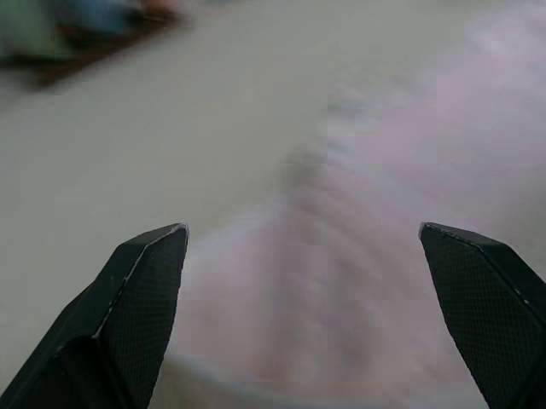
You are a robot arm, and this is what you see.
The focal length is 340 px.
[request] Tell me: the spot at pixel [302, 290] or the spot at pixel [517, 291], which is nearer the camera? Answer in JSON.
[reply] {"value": "spot at pixel [517, 291]"}
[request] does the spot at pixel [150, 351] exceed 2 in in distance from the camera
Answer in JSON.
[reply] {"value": true}
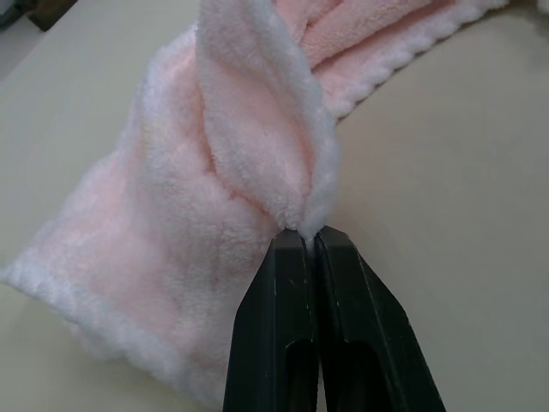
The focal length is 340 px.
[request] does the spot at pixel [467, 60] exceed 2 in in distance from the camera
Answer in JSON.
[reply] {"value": true}
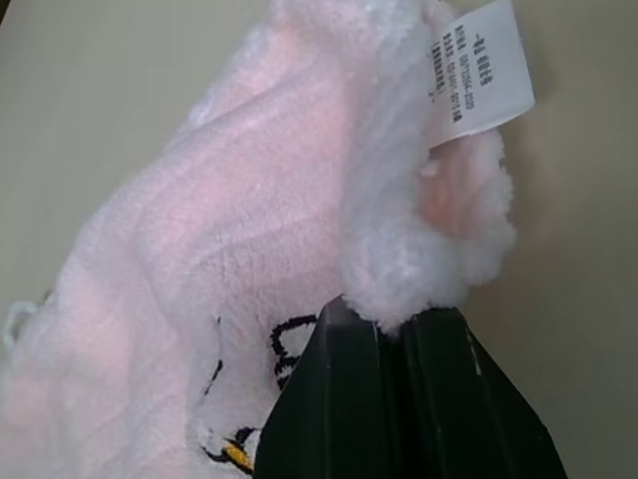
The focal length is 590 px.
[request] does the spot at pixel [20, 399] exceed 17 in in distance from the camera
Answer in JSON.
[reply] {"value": false}
